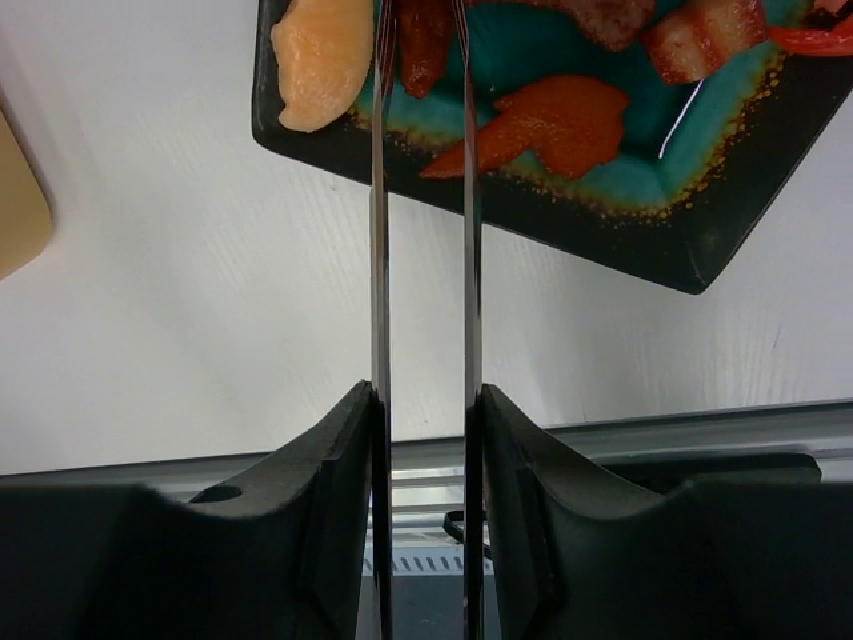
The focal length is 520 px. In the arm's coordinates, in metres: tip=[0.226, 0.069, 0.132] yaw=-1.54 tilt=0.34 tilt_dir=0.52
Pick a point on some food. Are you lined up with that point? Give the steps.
Food: pixel (324, 36)
Going straight down, the gripper lands at: (469, 227)
Error right in the image ≈ -0.052 m
Error up in the image ≈ 0.083 m
Image right, in the arm's axes = (cos(yaw), sin(yaw)) = (cos(-1.54), sin(-1.54)) = (0.031, -1.000)
Image up, in the arm's axes = (-sin(yaw), cos(yaw)) = (1.000, 0.031)
Move = error right · image right + error up · image up = -0.052 · (0.031, -1.000) + 0.083 · (1.000, 0.031) = (0.081, 0.055) m
Target = tip + move = (0.226, 0.069) + (0.081, 0.055) = (0.307, 0.124) m
Distance to move = √(0.081² + 0.055²) = 0.098 m
Lined up (within 0.02 m)? 0.098 ≥ 0.02, so no
